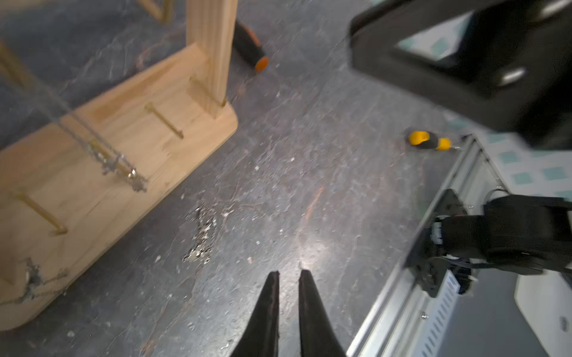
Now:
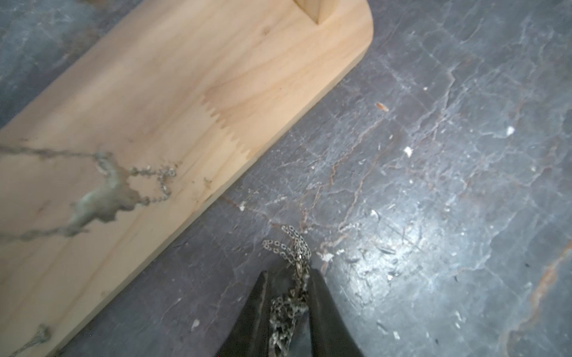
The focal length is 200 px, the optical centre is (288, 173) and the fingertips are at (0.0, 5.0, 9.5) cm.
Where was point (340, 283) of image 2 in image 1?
[232, 225]
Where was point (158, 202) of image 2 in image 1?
[140, 194]
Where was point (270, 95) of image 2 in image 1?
[196, 146]
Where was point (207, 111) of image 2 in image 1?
[165, 152]
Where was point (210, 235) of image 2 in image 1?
[165, 212]
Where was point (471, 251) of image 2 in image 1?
[283, 204]
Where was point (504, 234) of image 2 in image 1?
[294, 197]
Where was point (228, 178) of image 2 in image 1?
[177, 182]
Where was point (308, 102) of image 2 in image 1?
[212, 149]
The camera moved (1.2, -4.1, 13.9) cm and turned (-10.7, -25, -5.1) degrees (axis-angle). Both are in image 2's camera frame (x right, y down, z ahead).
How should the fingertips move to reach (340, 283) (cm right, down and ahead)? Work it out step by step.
Same point in image 1: (232, 225)
Lens distortion: small
Corrected for the turn = (232, 225) rotated by (10.7, 25, 5.1) degrees = (319, 184)
Shift in y = 184 - 283 = -99 px
Pixels from centre = 184 - 173 = 11 px
Depth = (focal length * move down - pixels from centre * move ahead) / shift = (200 * (-4.1) - 11 * 13.9) / (-99) = (-820 - 152.9) / (-99) = -972.9 / (-99) = 9.8 cm
Right of the camera: about 2.5 cm
Down from the camera: about 5.1 cm
From the fingertips = (right, down, depth) - fingertips = (2.5, 5.1, 9.8) - (0.0, 5.0, 9.5) = (2.5, 0.1, 0.3) cm
Is that point where the fingertips would close? maybe
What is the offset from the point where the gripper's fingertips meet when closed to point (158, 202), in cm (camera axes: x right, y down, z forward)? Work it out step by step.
Same point in image 1: (140, 194)
Lens distortion: small
Corrected for the turn = (140, 194) rotated by (10.7, 25, 5.1) degrees = (248, 148)
Shift in x = 248 - 158 = 90 px
Pixels from centre = 248 - 288 = -40 px
Depth = (focal length * move right - pixels from centre * move ahead) / shift = (200 * 1.2 - (-40) * 13.9) / 90 = (240 - (-556)) / 90 = 796 / 90 = 8.8 cm
Right of the camera = (x - centre x) * depth / focal length = (158 - 288) * 8.8 / 200 = -5.7 cm
Down from the camera = (y - centre y) * depth / focal length = (202 - 173) * 8.8 / 200 = 1.3 cm
From the fingertips = (right, down, depth) - fingertips = (-5.7, 1.3, 8.8) - (0.0, 5.0, 9.5) = (-5.7, -3.7, -0.7) cm
Is that point where the fingertips would close? no
